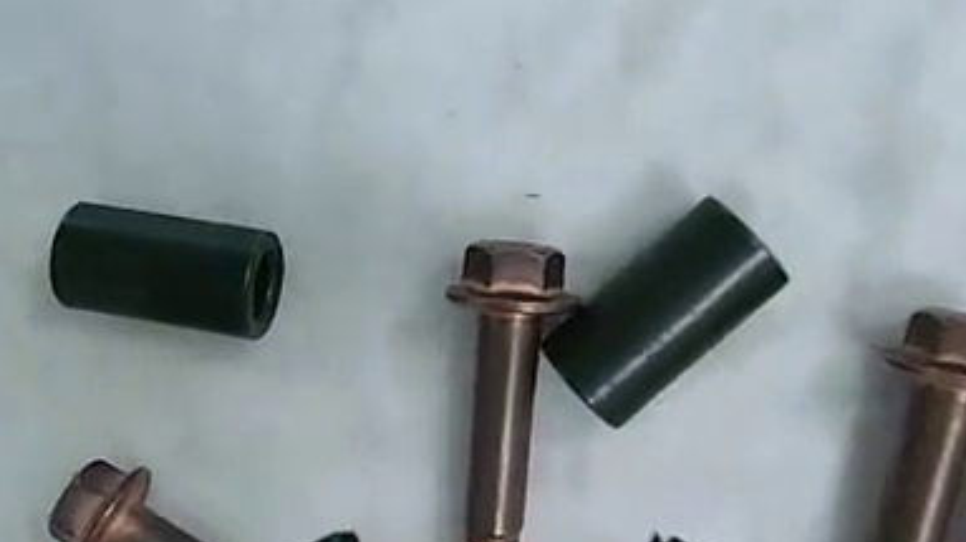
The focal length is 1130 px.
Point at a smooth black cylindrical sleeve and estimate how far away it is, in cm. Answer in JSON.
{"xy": [180, 271], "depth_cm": 17.5}
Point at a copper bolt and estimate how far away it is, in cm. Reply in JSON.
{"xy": [102, 520], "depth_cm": 19.1}
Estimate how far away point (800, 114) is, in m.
0.172
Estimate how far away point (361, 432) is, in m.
0.192
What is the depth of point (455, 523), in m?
0.191
